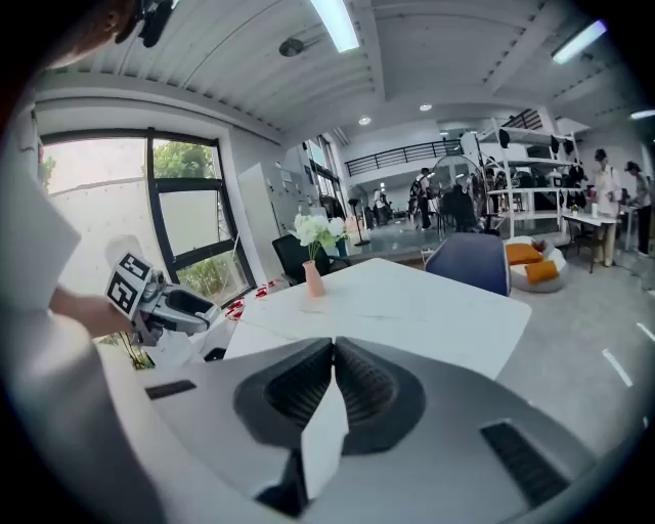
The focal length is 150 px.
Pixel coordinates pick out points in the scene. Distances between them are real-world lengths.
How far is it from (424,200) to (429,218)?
51.9 centimetres

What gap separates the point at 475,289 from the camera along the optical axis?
34.2cm

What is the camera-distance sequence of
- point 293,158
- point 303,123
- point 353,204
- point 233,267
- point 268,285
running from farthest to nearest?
point 353,204, point 293,158, point 303,123, point 233,267, point 268,285

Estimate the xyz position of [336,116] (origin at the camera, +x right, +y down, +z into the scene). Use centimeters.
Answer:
(3.0, -239.9, 202.0)

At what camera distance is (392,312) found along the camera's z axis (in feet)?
1.229

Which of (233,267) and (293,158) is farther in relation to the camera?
(293,158)

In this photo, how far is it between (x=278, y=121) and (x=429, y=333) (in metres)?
3.240

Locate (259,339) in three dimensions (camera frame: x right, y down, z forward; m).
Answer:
(-0.213, 0.226, 0.384)

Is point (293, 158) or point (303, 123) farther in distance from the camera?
point (293, 158)

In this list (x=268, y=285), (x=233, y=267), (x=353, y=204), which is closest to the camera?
(x=268, y=285)

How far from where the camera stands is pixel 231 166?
1.572m

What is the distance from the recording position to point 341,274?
28.68 inches

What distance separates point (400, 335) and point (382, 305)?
12.6cm

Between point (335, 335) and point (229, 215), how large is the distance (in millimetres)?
2133

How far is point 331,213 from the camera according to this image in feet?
12.423

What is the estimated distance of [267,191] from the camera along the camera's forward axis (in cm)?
153.3

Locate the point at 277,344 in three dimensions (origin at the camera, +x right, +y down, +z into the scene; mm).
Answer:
(-145, 218, 354)

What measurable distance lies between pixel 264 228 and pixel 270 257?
0.354m

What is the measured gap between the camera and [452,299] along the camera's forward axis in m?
0.342

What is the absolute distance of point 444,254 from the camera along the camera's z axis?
710 mm

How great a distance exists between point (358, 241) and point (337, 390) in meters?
4.010

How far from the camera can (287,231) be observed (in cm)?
176.4
